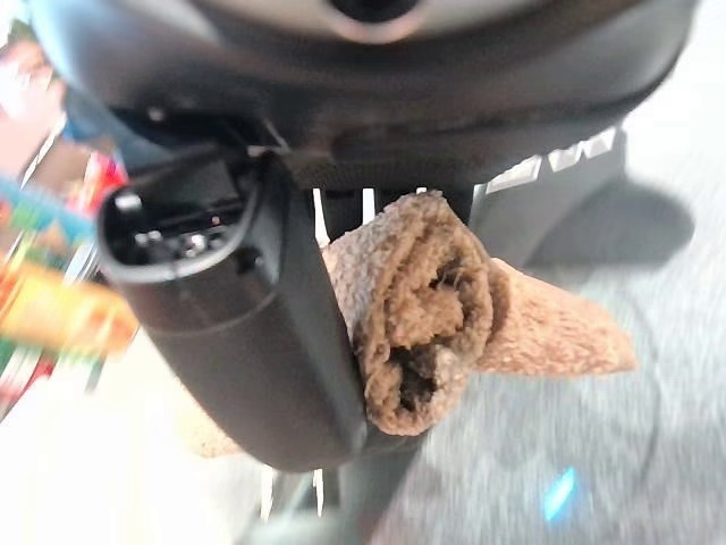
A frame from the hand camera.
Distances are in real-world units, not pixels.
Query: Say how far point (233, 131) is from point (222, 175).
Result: 8 mm
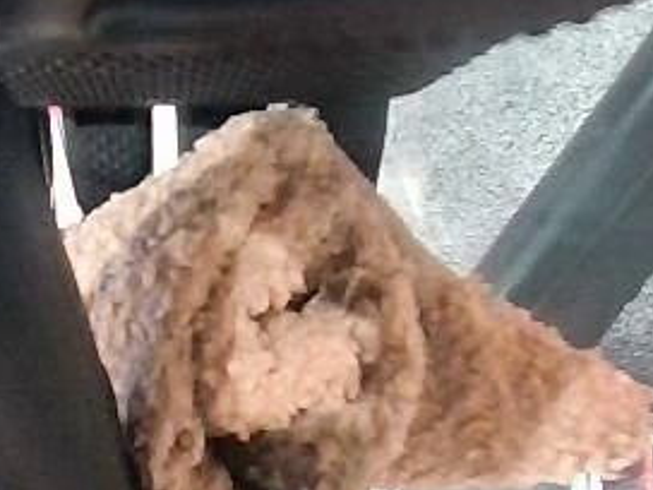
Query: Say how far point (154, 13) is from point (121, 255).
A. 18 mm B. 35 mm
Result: B. 35 mm
